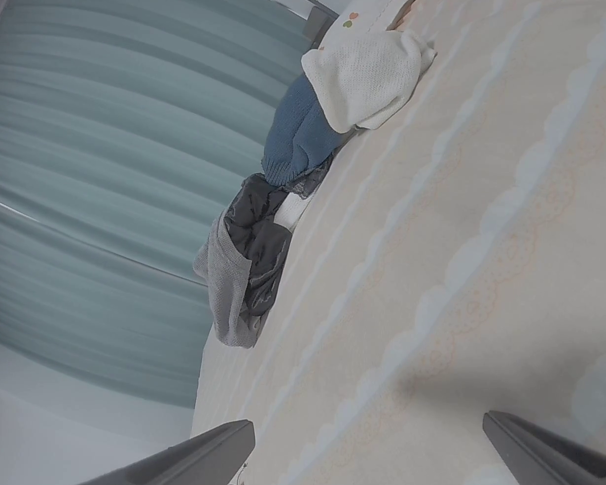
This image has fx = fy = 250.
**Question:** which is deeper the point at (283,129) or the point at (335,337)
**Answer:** Of the point at (283,129) and the point at (335,337), the one sitting further away is the point at (283,129).

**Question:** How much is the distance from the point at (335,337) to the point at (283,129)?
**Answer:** The straight-line distance between the point at (335,337) and the point at (283,129) is 0.298 m.

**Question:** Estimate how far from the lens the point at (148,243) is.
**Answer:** From the lens, the point at (148,243) is about 1.587 m away.

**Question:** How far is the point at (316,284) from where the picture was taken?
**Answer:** The point at (316,284) sits 0.251 m from the camera.

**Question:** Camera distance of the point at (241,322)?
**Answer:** The camera's distance to the point at (241,322) comes out to 0.371 m.

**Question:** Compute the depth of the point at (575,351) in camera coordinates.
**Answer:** The depth of the point at (575,351) is 0.043 m.

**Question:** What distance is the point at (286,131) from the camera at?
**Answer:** By my estimate, the point at (286,131) is 0.360 m from the camera.

